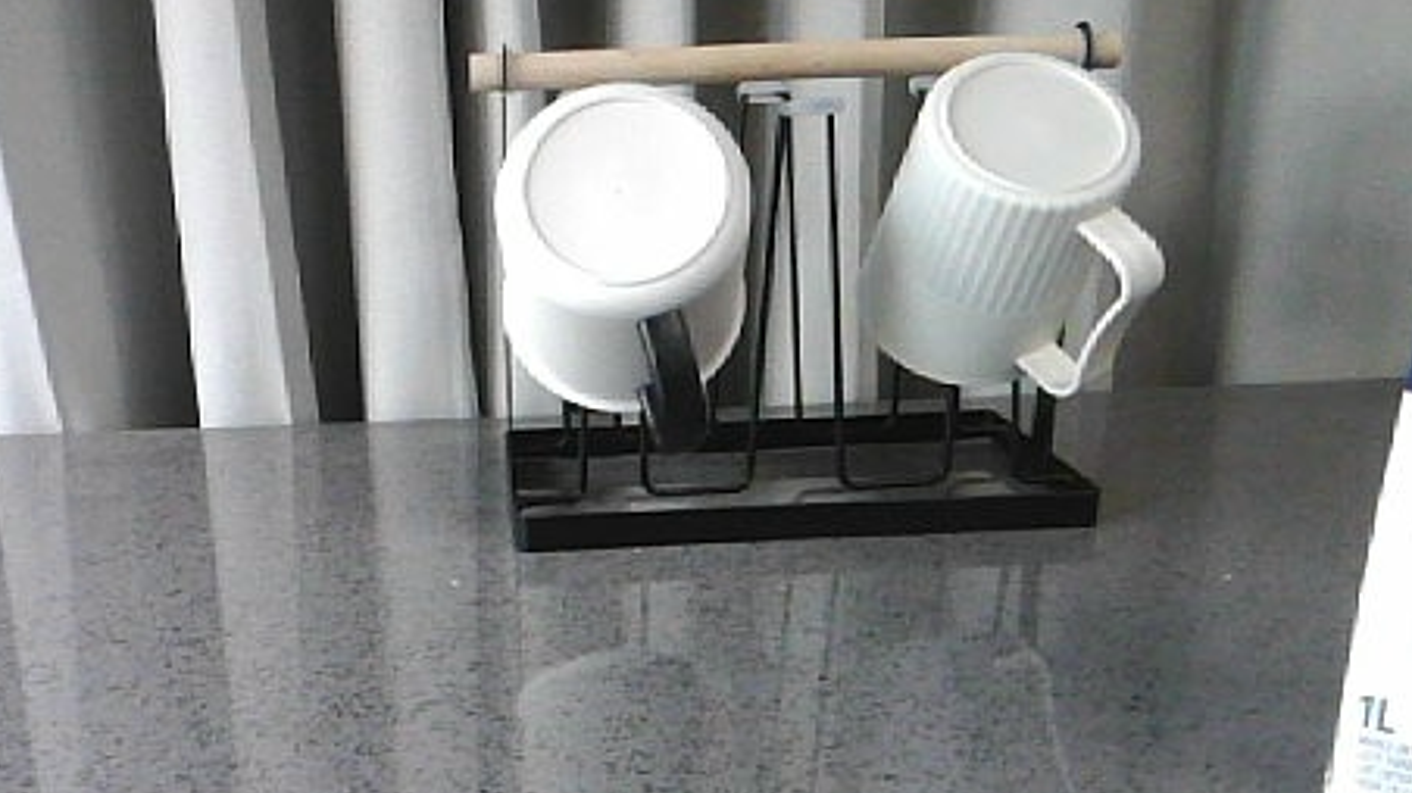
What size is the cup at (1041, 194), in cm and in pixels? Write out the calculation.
Real size ~ 11.8 cm
Edge pixels: (970, 383), (1087, 73)
Size in pixels = sqrt((1087 - 970)**2 + (383 - 73)**2) = 331 px
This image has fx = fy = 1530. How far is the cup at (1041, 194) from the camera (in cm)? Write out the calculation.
Depth = focal length * real size / size in pixels = 1530 * 11.8 / 331 = 54.5 cm
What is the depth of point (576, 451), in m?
0.675
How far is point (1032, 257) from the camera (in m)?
0.544
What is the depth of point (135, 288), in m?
0.780
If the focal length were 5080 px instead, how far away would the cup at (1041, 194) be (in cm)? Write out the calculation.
Depth = focal length * real size / size in pixels = 5080 * 11.8 / 331 = 181.1 cm
